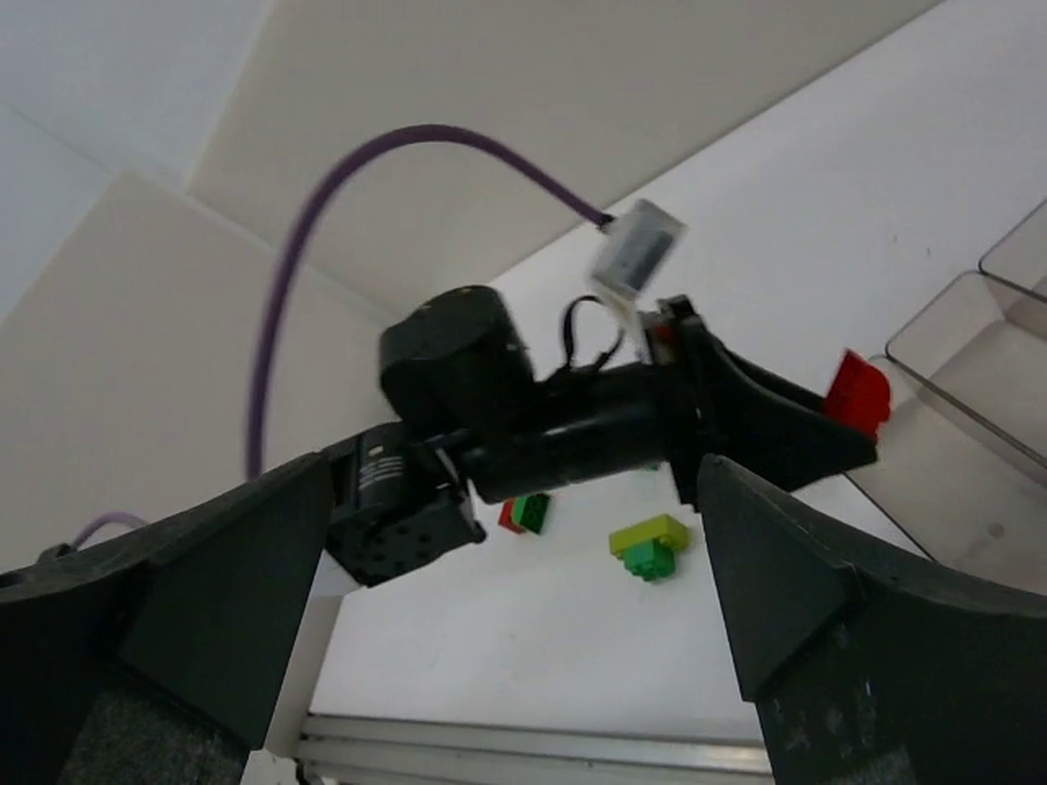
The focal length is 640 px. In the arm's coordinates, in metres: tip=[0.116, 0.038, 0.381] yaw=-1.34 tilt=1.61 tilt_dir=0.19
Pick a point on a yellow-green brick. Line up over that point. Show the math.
Yellow-green brick: pixel (663, 530)
Spot straight below the gripper: (1030, 766)
Offset right in the image ≈ -0.178 m
Offset up in the image ≈ 0.200 m
Image right, in the arm's axes = (cos(yaw), sin(yaw)) = (cos(-1.34), sin(-1.34)) = (0.229, -0.973)
Image up, in the arm's axes = (-sin(yaw), cos(yaw)) = (0.973, 0.229)
Move = offset right * image right + offset up * image up = -0.178 * (0.229, -0.973) + 0.200 * (0.973, 0.229) = (0.154, 0.219) m
New position = tip + move = (0.116, 0.038) + (0.154, 0.219) = (0.270, 0.257) m
Length of the move = sqrt(0.154^2 + 0.219^2) = 0.268 m
Lined up before moving (within 0.02 m)? 0.268 >= 0.02, so no
